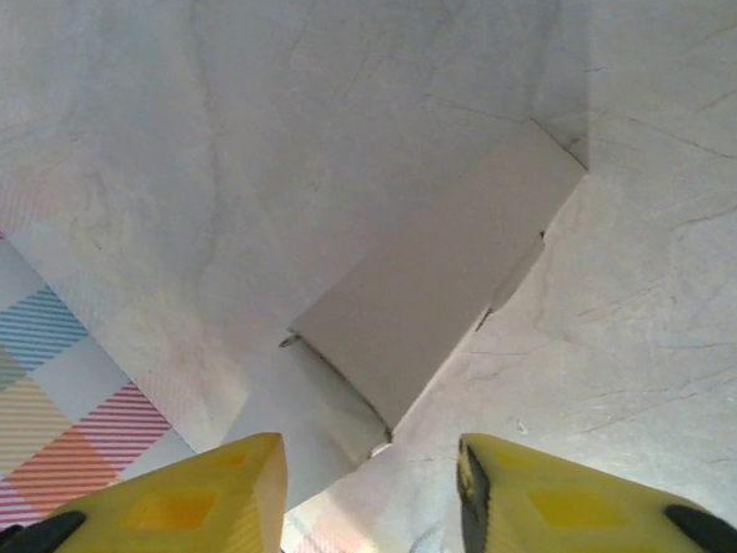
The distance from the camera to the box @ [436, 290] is 0.111 m.
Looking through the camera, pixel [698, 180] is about 0.155 m away.
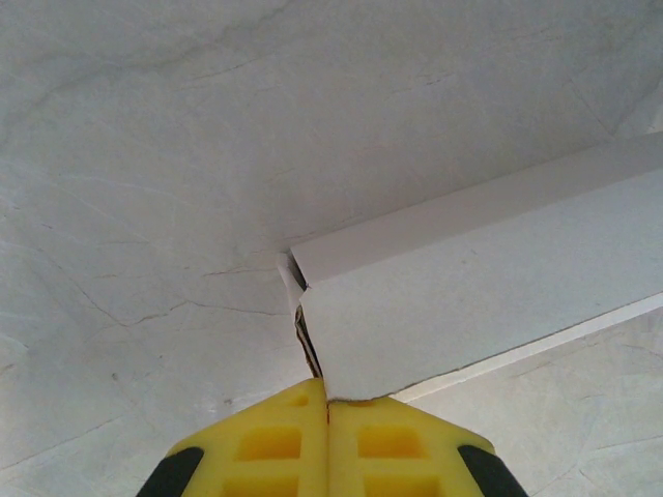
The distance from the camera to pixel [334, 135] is 0.211 m.
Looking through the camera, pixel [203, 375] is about 0.218 m away.
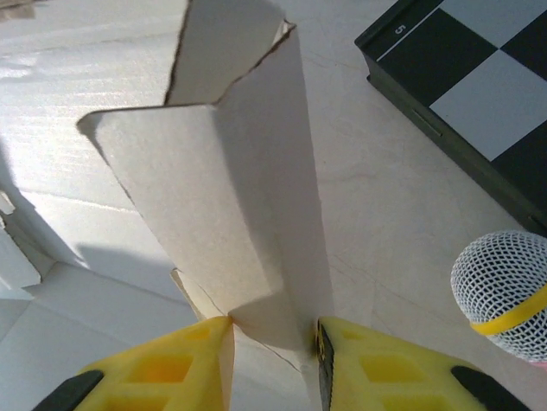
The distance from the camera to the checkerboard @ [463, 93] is 0.164 m.
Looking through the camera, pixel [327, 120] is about 0.237 m away.
